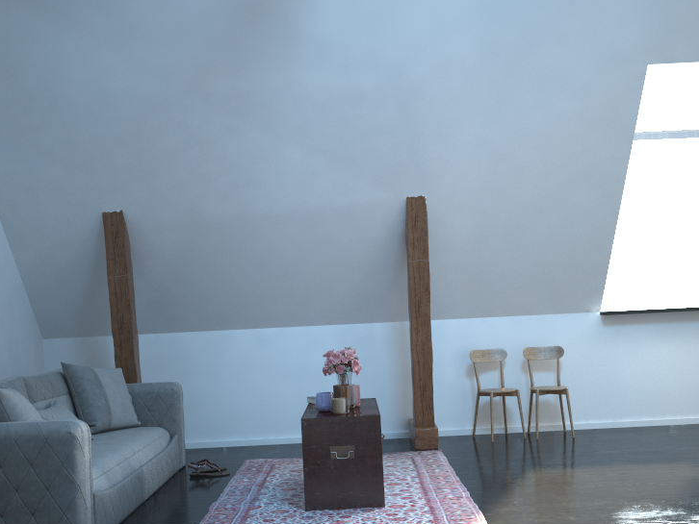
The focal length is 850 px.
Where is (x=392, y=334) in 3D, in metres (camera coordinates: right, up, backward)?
(0.35, -0.59, -6.97)

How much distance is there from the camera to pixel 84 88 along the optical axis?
567 centimetres

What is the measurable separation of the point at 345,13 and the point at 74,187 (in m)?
2.30

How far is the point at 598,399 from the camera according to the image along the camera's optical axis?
6.94 meters

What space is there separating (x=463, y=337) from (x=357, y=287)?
989mm

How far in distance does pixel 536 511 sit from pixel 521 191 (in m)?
2.69

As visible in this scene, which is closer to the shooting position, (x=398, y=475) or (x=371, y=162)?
(x=398, y=475)

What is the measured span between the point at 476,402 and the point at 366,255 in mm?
1482

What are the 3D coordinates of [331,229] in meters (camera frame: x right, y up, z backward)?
(-0.13, 0.24, -6.40)

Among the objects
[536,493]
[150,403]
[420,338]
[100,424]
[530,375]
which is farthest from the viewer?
[530,375]

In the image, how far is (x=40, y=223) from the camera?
6297 mm

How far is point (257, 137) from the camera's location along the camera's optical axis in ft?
19.4

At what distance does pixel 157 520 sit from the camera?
4.44 m

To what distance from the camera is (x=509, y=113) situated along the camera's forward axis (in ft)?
19.3

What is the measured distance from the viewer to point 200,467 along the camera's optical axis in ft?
18.4

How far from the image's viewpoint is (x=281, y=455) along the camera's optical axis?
636cm

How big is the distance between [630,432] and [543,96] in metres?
2.74

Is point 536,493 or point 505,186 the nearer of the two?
point 536,493

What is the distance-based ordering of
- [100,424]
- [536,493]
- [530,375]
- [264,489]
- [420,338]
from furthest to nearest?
[530,375], [420,338], [100,424], [264,489], [536,493]

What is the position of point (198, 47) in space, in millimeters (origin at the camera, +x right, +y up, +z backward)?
(-965, 1373, -5520)

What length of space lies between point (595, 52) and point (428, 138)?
4.01 feet

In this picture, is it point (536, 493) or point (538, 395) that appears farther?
point (538, 395)

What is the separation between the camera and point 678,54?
5.64m
